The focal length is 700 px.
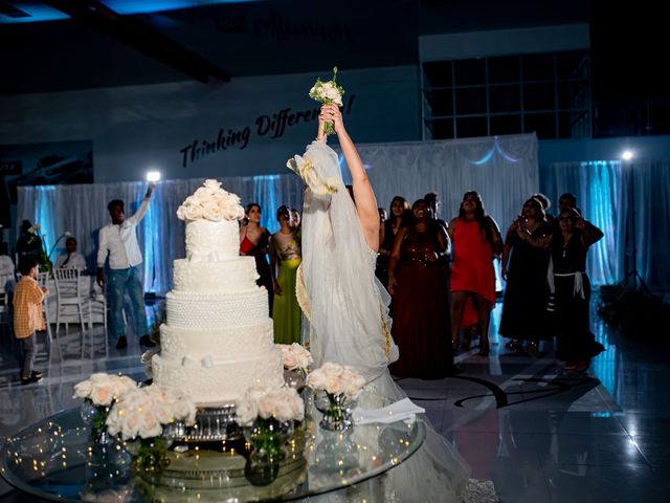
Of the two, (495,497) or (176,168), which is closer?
(495,497)

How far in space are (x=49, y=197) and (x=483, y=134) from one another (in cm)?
978

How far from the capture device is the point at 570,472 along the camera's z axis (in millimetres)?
4277

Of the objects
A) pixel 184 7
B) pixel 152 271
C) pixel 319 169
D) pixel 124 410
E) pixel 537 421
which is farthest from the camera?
pixel 152 271

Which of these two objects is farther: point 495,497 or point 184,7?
point 184,7

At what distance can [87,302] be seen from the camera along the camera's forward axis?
1080 centimetres

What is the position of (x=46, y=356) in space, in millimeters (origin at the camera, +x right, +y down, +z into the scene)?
(-3624, 1322, 8750)

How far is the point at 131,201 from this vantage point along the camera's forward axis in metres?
15.6

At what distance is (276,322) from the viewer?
7812 mm

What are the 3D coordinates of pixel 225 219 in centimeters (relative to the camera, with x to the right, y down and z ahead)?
(-49, -14, 314)

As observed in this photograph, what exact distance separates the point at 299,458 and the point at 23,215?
14.9m

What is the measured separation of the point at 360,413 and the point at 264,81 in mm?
14704

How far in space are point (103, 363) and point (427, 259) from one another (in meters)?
4.05

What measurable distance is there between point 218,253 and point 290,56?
12363 mm

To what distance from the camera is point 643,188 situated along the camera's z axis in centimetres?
1393

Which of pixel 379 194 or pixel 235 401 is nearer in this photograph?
pixel 235 401

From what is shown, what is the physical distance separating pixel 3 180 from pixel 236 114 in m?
6.34

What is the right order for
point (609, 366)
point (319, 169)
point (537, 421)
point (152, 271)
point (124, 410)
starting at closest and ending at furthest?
1. point (124, 410)
2. point (319, 169)
3. point (537, 421)
4. point (609, 366)
5. point (152, 271)

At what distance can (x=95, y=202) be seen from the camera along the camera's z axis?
1561 cm

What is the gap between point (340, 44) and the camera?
13984 millimetres

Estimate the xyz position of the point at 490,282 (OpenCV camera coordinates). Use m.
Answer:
(1.81, 0.36, 8.12)

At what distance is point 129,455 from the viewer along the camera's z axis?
2.77m

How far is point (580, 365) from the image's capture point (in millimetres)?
7109
